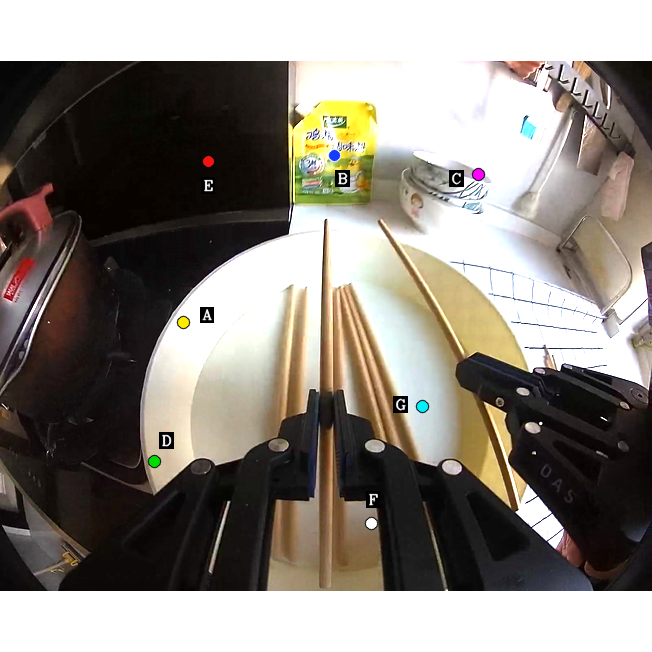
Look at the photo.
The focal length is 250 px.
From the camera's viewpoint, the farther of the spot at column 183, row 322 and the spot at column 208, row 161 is the spot at column 208, row 161.
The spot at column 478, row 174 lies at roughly 26.0 centimeters from the camera.
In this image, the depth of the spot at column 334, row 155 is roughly 29.9 centimeters.
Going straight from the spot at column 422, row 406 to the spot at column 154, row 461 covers 20.0 centimeters.
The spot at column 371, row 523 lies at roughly 14.3 centimeters from the camera.
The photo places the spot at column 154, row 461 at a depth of 10.9 centimeters.
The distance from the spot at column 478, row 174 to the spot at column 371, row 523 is 43.7 centimeters.
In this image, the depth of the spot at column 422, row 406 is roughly 19.0 centimeters.
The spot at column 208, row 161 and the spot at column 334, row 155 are 18.1 centimeters apart.
